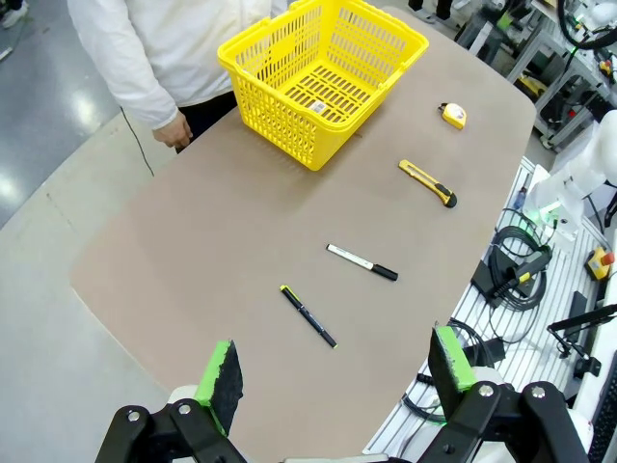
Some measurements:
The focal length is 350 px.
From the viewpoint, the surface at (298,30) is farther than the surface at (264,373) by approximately 4.3 inches.
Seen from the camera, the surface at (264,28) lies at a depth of 21.5 inches.
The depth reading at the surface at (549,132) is 79.6 inches.
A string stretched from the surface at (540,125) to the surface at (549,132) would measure 3.5 inches.
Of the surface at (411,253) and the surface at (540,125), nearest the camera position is the surface at (411,253).
